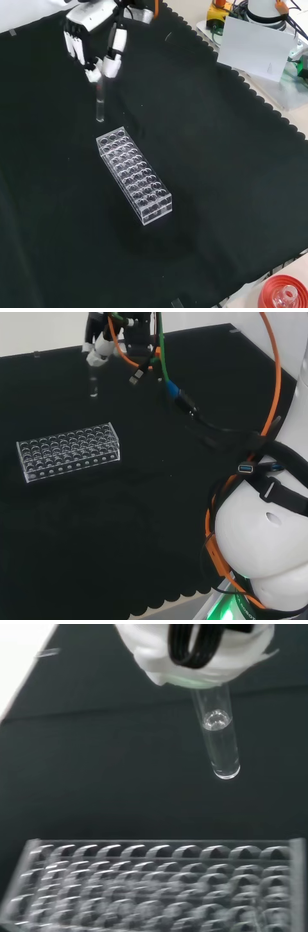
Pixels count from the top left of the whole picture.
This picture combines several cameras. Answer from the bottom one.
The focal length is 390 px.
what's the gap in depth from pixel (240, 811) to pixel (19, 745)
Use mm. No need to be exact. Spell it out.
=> One hundred seventy-six millimetres.
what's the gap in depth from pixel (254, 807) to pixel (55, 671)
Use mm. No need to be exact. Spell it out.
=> Two hundred ninety-one millimetres.
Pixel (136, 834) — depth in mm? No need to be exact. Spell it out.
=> Four hundred forty-five millimetres.
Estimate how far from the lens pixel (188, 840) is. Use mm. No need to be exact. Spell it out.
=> Four hundred twenty-two millimetres.
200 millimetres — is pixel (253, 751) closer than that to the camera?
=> No.
